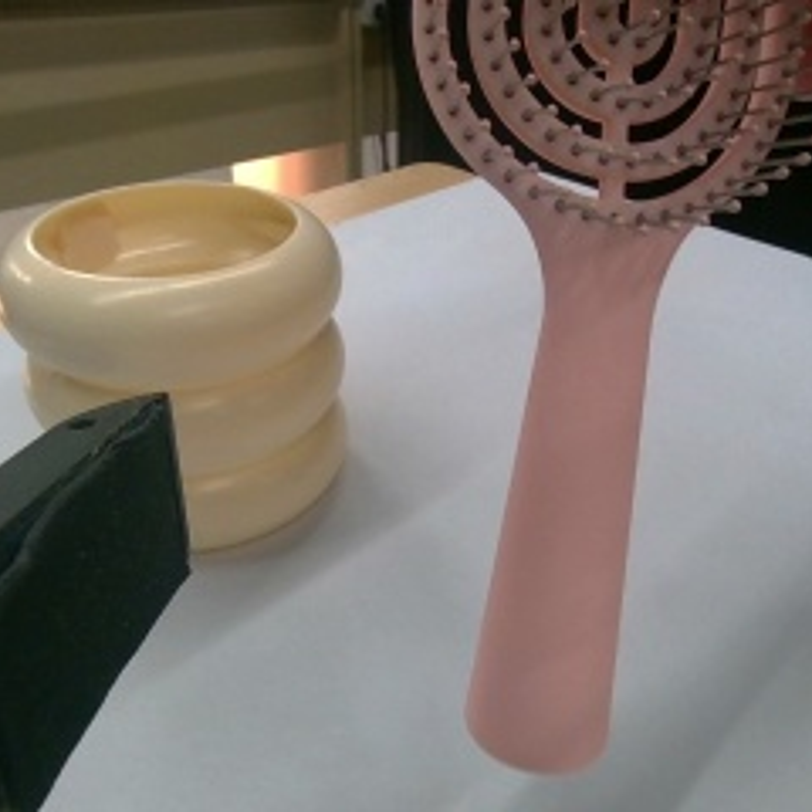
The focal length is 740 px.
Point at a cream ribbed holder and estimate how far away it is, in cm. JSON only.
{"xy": [116, 306], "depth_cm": 19.7}
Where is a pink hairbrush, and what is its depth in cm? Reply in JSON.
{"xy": [607, 103], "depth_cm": 12.9}
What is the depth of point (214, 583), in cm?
24.2
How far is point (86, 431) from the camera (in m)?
0.079
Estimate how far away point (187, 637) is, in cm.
22.3
